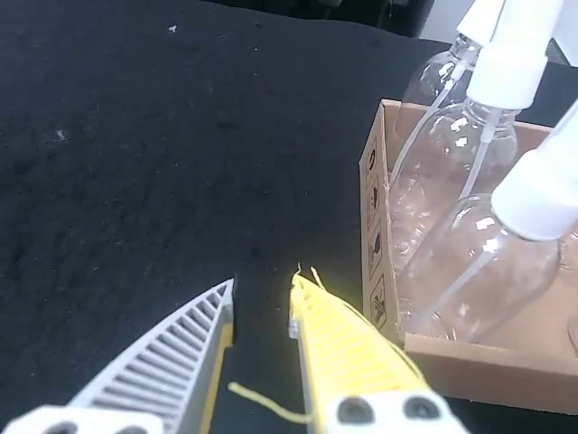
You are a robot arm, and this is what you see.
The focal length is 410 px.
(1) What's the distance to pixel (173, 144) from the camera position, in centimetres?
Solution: ~28.5 centimetres.
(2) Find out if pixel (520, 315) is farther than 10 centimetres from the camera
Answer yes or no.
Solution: Yes.
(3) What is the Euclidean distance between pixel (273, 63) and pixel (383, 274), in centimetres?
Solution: ~23.7 centimetres.
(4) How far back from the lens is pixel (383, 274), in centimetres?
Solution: ~19.0 centimetres.
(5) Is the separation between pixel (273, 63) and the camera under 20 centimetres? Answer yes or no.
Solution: No.
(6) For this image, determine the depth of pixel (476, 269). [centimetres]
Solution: ~15.0 centimetres.
